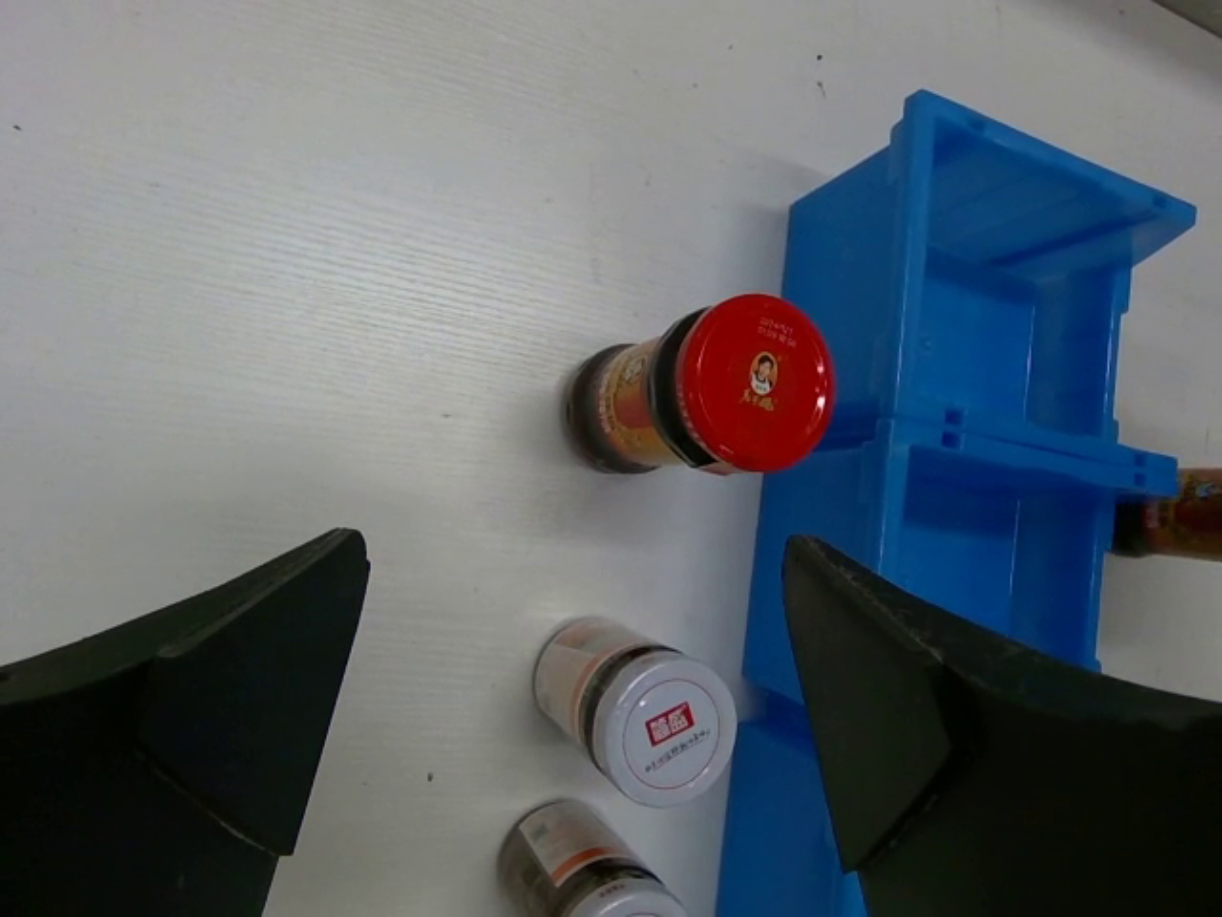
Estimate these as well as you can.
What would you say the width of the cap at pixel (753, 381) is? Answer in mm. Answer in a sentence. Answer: My estimate is 65mm.
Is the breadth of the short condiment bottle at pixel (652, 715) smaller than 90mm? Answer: yes
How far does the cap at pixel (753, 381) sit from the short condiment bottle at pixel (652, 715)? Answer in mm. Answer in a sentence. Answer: I'd say 138mm.
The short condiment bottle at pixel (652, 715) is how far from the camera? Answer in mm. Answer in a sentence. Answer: I'd say 300mm.
